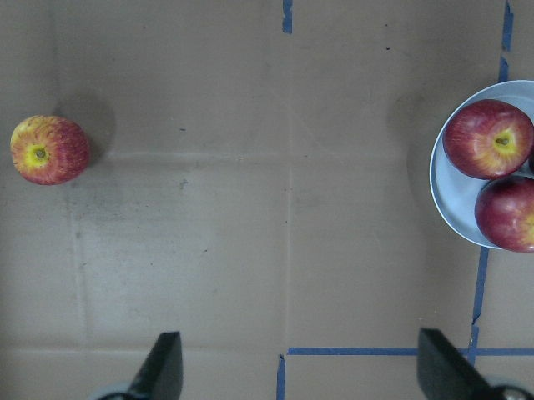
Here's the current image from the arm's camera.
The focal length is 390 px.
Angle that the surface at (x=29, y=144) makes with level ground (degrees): 11
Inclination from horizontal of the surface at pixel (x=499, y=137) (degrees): 2
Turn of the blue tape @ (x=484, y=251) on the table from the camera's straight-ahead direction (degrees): 0
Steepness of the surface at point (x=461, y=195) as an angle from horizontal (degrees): 3
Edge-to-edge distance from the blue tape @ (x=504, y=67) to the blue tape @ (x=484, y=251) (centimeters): 18.8
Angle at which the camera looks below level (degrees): 80
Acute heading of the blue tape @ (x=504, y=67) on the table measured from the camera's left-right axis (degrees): 90
